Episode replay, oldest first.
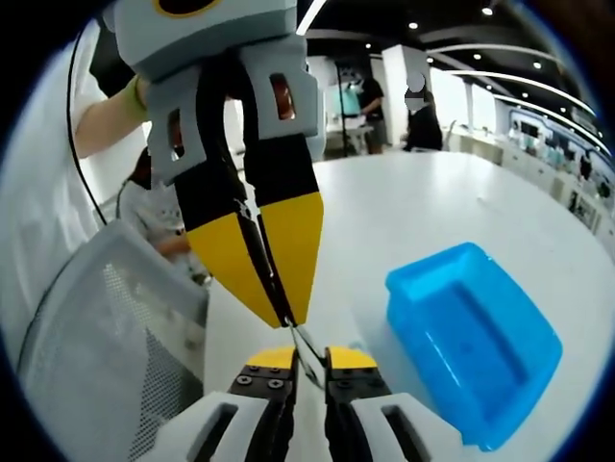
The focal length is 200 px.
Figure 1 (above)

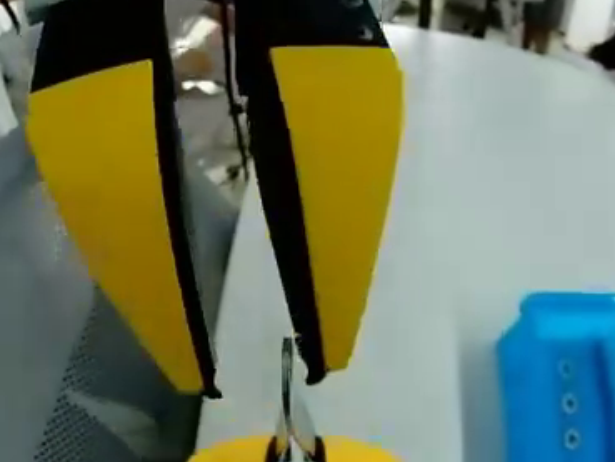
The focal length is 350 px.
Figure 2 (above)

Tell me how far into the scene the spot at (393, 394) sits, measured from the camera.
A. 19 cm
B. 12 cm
A
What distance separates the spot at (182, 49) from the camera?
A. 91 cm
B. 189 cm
A
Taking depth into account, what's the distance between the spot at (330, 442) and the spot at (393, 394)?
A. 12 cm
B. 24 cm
A
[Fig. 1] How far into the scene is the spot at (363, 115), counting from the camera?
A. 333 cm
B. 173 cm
B
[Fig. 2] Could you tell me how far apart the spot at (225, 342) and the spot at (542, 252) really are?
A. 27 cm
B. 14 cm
A
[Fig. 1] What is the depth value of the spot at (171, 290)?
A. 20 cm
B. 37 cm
A
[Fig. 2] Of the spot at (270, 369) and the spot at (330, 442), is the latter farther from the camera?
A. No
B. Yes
A
